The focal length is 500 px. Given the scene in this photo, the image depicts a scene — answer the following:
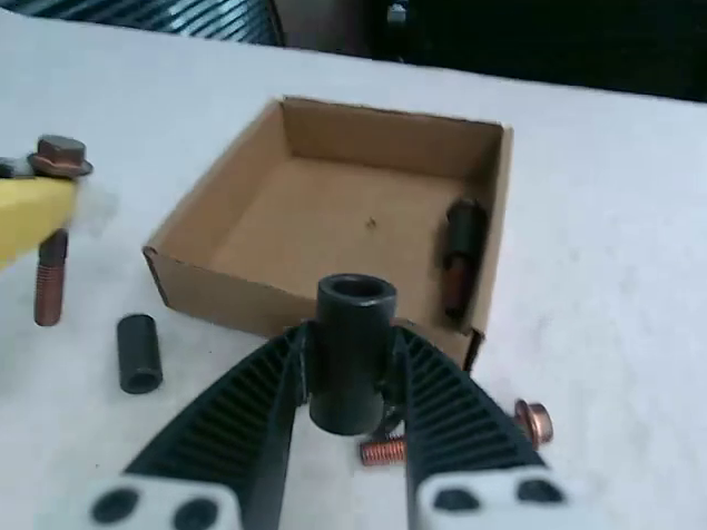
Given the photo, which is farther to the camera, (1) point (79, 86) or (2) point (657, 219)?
(1) point (79, 86)

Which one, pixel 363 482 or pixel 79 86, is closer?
pixel 363 482

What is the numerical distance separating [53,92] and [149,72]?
2.95 inches

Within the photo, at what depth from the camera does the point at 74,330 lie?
245 millimetres

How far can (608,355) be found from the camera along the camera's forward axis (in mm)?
220

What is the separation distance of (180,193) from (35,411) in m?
0.148

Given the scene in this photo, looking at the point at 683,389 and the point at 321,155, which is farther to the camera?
the point at 321,155

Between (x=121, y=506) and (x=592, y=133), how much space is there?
1.155 feet

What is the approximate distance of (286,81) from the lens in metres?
0.410

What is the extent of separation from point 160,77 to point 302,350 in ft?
1.228

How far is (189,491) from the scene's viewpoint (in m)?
0.075

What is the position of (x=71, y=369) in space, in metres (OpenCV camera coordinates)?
(-0.127, 0.047, 0.230)

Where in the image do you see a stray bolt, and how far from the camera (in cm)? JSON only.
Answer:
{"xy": [534, 422], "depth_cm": 19.6}

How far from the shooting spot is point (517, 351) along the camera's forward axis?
22.4 centimetres

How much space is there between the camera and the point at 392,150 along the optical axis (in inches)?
12.71

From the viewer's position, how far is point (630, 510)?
0.178 metres

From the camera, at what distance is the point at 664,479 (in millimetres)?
184

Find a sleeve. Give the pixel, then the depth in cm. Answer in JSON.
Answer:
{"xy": [354, 315], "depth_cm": 12.1}

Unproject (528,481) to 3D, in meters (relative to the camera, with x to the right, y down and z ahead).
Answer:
(0.027, 0.034, 0.078)
